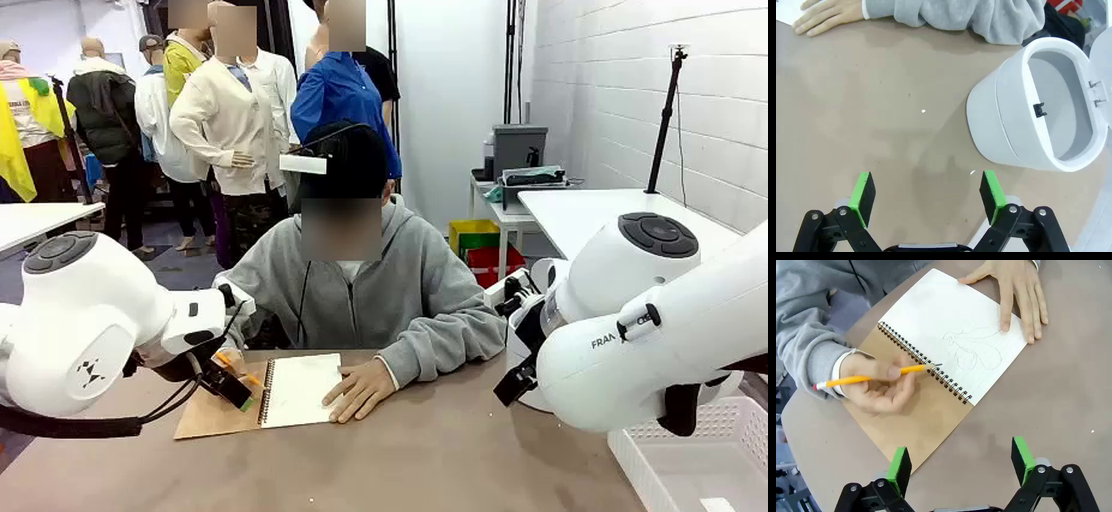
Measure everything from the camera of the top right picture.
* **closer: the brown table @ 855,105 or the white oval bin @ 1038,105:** white oval bin
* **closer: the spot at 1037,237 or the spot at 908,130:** spot at 1037,237
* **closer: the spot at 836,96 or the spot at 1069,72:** spot at 1069,72
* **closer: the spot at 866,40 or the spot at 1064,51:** spot at 1064,51
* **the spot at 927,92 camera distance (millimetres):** 260
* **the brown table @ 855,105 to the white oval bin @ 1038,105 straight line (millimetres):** 217
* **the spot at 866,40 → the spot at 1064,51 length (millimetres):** 264
